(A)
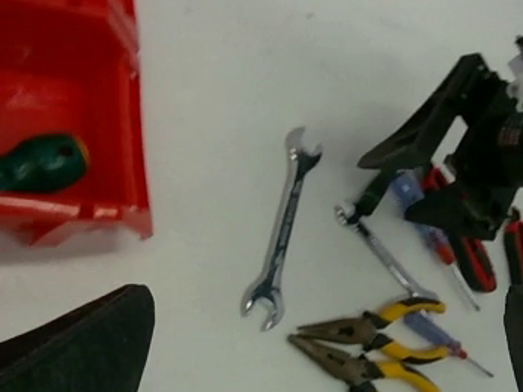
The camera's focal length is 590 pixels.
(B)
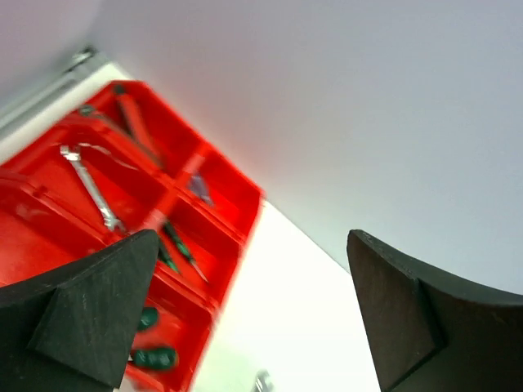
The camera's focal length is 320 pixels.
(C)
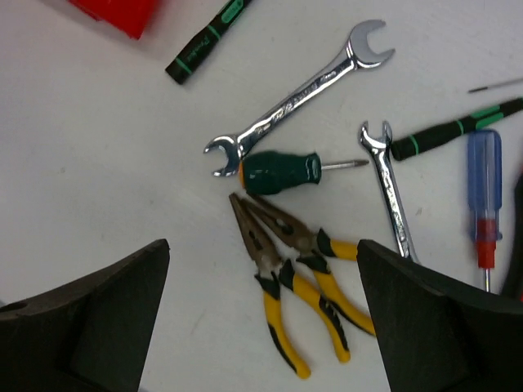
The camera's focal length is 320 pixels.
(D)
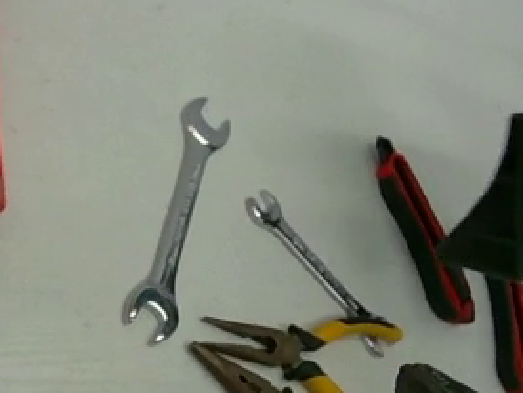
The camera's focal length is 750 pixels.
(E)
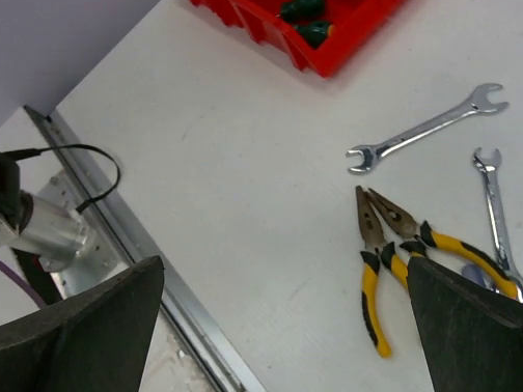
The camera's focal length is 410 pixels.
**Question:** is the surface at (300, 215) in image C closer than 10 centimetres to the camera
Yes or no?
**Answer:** No

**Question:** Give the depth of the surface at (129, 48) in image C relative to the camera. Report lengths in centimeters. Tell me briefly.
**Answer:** Depth: 26 centimetres.

